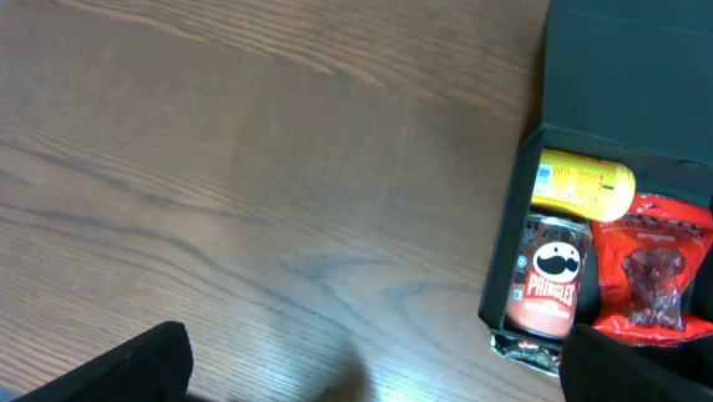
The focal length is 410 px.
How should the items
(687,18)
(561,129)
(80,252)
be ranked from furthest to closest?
(80,252) > (687,18) > (561,129)

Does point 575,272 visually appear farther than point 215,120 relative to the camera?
No

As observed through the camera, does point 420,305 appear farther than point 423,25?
No

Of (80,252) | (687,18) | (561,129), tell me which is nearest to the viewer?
(561,129)

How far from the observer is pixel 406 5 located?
461mm

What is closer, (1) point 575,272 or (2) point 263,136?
(1) point 575,272

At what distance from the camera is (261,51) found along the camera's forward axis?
47.9 cm

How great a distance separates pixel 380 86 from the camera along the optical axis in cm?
45.4

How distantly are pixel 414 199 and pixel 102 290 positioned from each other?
1.214 ft

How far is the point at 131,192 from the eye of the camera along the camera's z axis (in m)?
0.480

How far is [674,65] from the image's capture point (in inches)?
15.09

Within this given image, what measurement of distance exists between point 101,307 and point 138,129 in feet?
0.690

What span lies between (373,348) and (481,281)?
0.133 meters

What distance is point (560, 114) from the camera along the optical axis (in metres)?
0.352

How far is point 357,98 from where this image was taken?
45.6cm

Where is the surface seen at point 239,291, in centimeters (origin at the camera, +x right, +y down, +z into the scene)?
(-12.8, 9.9, 44.9)

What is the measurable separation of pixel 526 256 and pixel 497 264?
46mm

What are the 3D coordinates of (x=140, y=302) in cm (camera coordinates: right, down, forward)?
(-24.4, 11.5, 46.3)

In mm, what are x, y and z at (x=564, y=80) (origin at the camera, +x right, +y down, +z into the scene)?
(197, -114, 374)

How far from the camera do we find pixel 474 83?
17.33 inches

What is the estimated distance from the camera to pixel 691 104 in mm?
347

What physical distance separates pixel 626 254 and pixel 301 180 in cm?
33.4

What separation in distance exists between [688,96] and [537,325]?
252 millimetres
